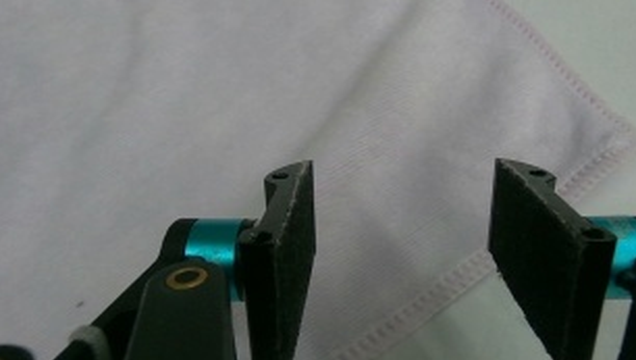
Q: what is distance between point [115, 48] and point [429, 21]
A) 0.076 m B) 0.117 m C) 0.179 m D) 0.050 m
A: B) 0.117 m
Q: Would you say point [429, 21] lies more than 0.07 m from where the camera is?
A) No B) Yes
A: B) Yes
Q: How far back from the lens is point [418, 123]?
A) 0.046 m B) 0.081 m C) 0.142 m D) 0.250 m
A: C) 0.142 m
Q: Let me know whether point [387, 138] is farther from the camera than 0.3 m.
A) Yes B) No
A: B) No
